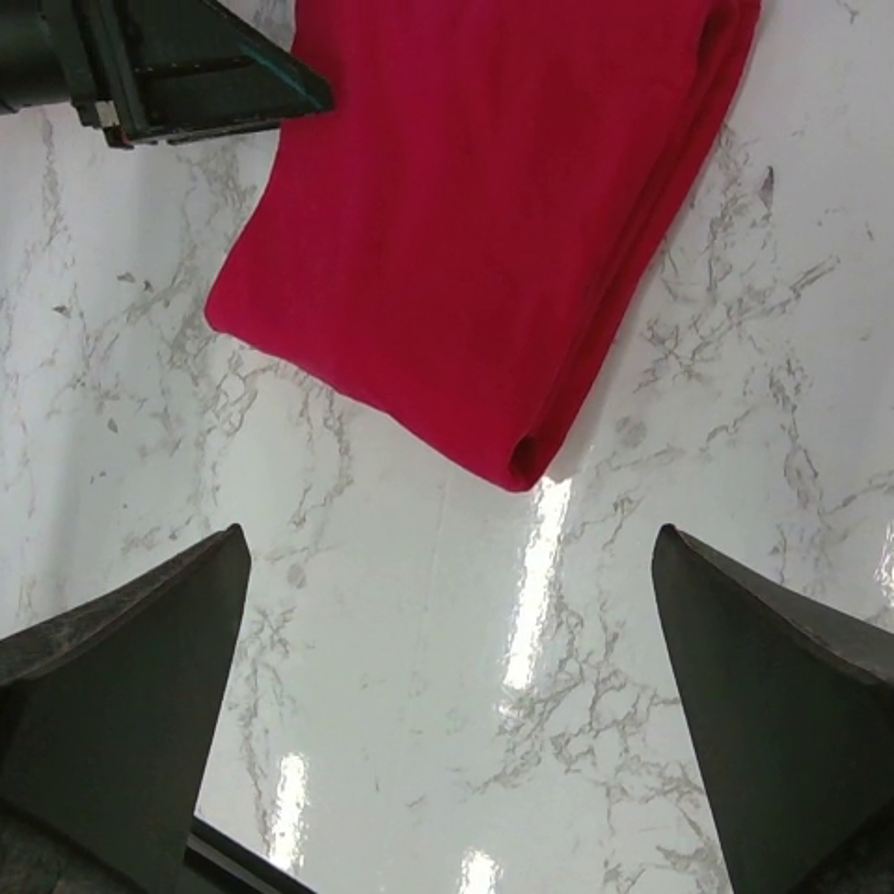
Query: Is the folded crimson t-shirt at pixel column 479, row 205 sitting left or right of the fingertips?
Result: right
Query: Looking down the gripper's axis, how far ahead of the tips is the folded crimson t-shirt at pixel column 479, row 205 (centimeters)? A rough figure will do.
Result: 18
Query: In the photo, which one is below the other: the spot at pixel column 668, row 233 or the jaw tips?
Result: the jaw tips
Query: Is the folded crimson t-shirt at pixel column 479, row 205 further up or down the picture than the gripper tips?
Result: up
